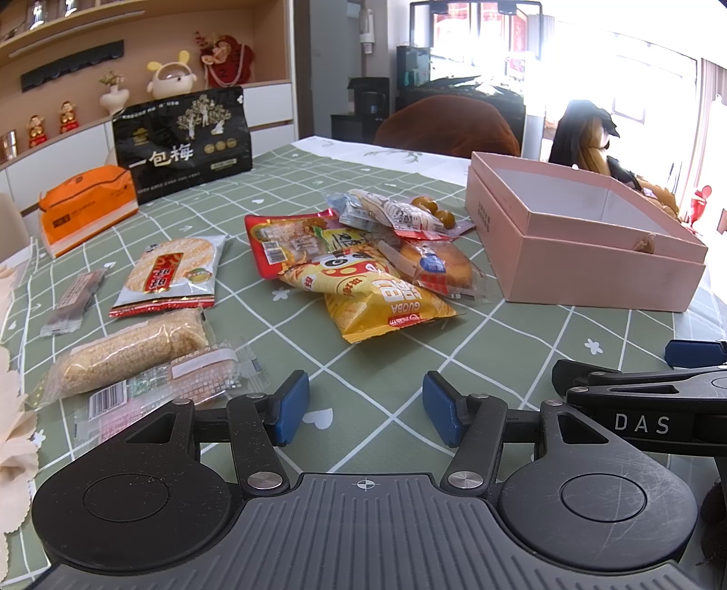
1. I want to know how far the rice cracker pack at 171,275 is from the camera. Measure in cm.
approximately 22.7 cm
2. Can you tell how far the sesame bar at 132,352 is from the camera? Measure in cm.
approximately 16.1 cm
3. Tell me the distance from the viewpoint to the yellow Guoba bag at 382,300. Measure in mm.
approximately 176 mm
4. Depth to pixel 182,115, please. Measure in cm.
approximately 43.6 cm
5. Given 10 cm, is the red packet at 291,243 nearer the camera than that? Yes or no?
no
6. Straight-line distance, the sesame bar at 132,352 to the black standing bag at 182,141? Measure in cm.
approximately 44.5 cm
